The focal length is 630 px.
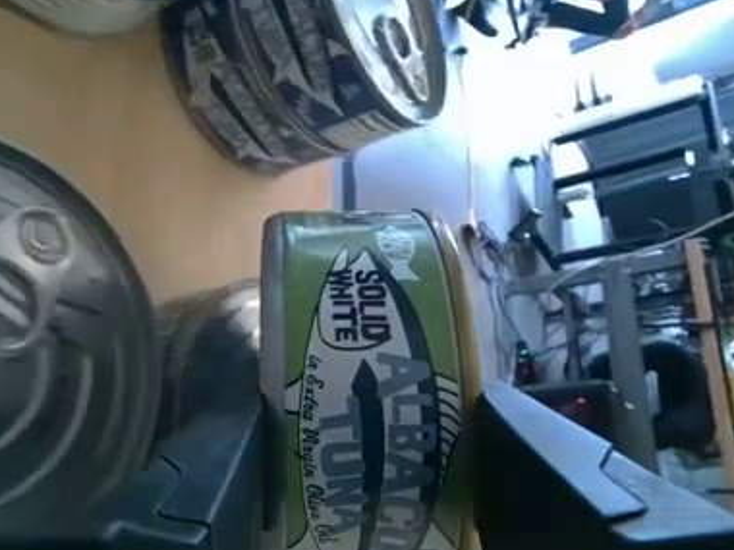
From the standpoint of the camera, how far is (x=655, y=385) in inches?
113.01

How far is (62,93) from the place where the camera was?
0.169 meters

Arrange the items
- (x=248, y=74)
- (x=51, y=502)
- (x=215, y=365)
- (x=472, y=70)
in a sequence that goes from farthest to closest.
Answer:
(x=472, y=70)
(x=248, y=74)
(x=215, y=365)
(x=51, y=502)

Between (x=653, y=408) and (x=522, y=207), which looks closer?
(x=653, y=408)

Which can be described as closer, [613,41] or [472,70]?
[472,70]

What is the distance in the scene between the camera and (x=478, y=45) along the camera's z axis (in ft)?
11.653

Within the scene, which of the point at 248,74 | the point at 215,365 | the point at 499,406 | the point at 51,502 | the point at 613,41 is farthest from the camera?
the point at 613,41

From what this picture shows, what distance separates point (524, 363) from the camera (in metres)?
3.194

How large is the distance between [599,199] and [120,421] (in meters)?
3.721

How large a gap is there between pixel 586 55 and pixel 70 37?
4.211 m

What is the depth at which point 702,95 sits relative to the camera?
3.381 m

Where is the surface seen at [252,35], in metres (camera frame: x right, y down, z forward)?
(-0.034, -0.071, 0.186)

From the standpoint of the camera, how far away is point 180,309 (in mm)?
186

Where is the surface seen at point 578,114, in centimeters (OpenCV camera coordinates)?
(124.0, -94.5, 383.8)

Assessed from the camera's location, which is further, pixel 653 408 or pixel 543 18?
pixel 543 18

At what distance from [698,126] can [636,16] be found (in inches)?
26.84

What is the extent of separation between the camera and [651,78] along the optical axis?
12.644ft

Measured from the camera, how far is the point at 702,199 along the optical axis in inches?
124.61

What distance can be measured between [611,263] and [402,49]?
3.131 m

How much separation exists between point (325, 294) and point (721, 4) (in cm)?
438.5

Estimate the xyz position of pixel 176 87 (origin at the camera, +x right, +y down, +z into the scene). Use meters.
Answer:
(-0.063, -0.062, 0.205)

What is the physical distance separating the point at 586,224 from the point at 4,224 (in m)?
3.786

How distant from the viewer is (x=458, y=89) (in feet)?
10.412
